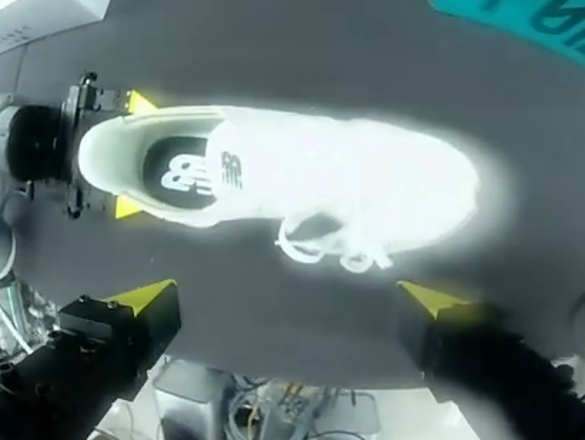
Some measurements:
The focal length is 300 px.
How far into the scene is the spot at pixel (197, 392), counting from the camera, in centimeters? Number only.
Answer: 87.2
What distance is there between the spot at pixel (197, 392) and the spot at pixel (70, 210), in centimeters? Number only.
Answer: 86.8
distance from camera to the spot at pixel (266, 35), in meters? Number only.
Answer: 0.246
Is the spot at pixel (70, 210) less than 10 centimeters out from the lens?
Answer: No.
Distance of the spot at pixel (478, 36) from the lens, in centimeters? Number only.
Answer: 22.2
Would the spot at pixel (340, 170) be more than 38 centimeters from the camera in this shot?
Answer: No.
